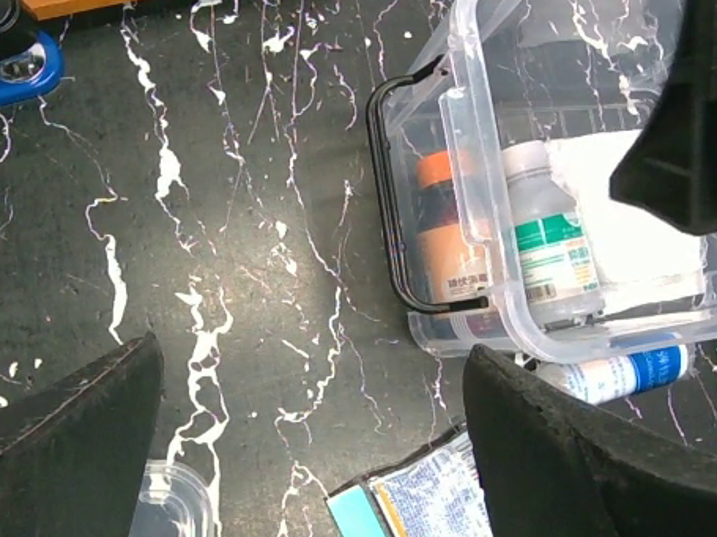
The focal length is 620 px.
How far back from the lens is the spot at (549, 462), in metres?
0.095m

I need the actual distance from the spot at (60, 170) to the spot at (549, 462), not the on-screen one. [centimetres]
29.7cm

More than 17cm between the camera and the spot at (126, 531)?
No

